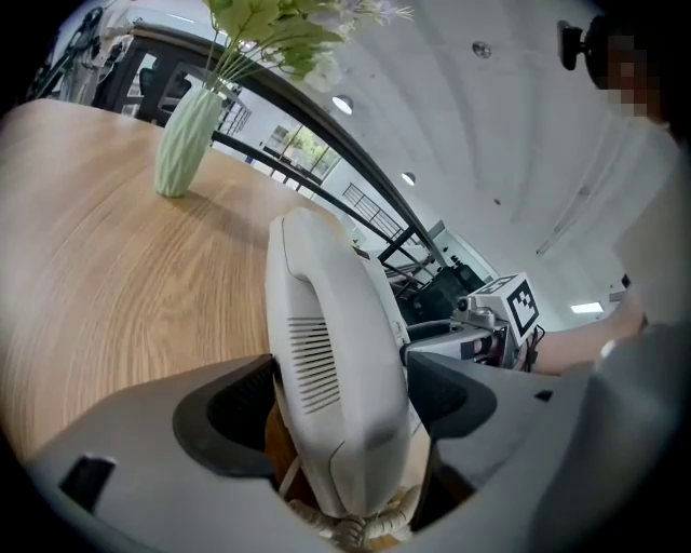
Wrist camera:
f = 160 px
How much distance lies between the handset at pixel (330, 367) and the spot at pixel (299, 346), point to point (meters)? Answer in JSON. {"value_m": 0.02}
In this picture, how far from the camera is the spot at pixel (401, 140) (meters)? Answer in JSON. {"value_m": 4.09}
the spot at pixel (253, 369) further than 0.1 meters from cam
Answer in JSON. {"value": false}
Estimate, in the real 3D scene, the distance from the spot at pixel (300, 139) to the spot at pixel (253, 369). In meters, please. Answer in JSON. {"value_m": 6.43}
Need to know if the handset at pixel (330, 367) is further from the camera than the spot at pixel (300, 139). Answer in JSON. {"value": false}
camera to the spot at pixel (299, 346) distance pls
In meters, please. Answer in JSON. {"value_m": 0.09}
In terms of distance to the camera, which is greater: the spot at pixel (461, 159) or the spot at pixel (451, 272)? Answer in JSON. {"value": "spot at pixel (461, 159)"}
